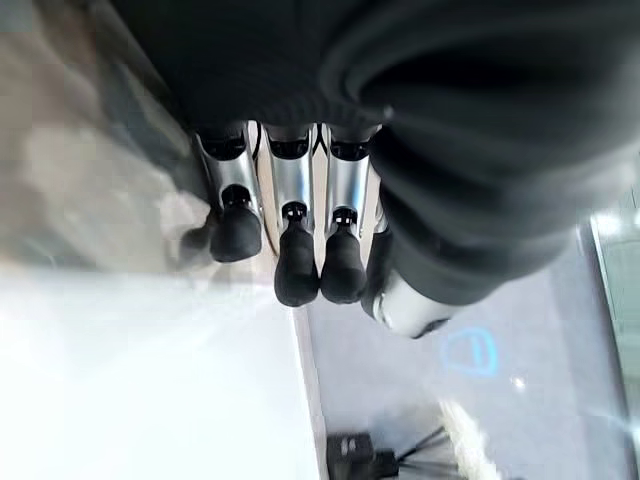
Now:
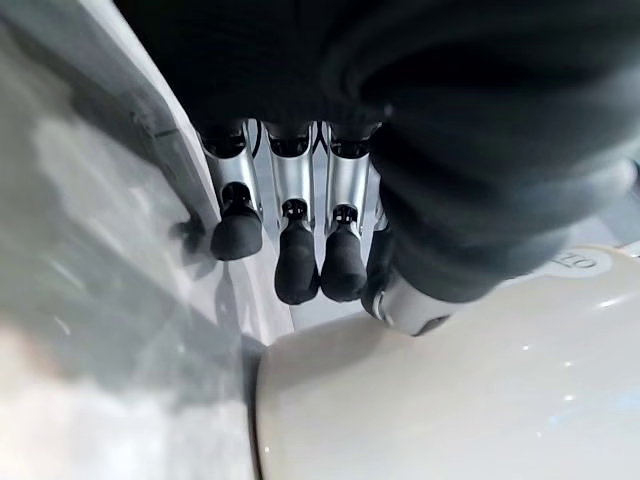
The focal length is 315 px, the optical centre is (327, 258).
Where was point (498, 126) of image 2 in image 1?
on the gripper
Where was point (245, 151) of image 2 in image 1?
on the gripper
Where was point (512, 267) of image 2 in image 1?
on the gripper
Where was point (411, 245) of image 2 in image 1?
on the gripper
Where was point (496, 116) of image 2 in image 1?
on the gripper
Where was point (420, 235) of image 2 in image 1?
on the gripper
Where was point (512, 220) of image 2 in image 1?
on the gripper
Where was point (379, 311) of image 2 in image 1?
on the gripper
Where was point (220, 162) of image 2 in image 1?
on the gripper
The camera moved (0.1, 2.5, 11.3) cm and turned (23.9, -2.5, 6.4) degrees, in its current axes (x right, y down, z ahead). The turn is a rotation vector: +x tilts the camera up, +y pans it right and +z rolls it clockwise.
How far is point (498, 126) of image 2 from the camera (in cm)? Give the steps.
Match in image 1: it moves with the camera, so can't triangulate
Depth ≈ 4.2 cm
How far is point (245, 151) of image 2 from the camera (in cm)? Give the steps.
Match in image 1: it moves with the camera, so can't triangulate
Depth ≈ 10.8 cm
